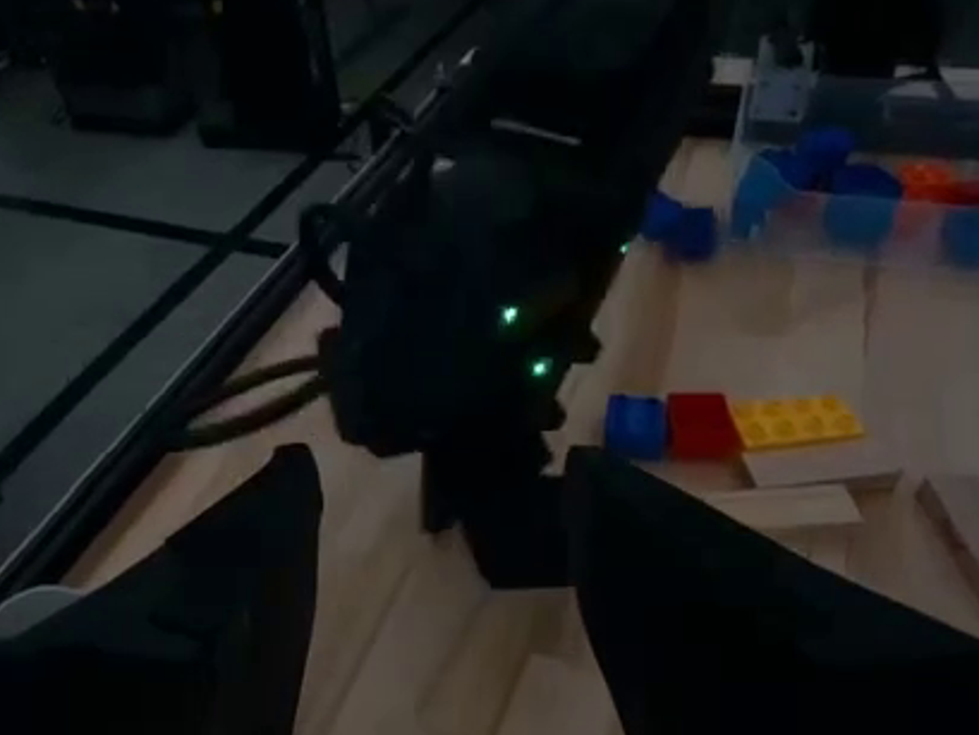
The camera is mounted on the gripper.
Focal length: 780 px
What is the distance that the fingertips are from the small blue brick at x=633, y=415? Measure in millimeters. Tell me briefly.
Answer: Around 358 millimetres, I'd say.
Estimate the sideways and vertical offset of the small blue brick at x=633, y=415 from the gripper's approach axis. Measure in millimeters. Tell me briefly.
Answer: You'd move 132 millimetres right and 128 millimetres down.
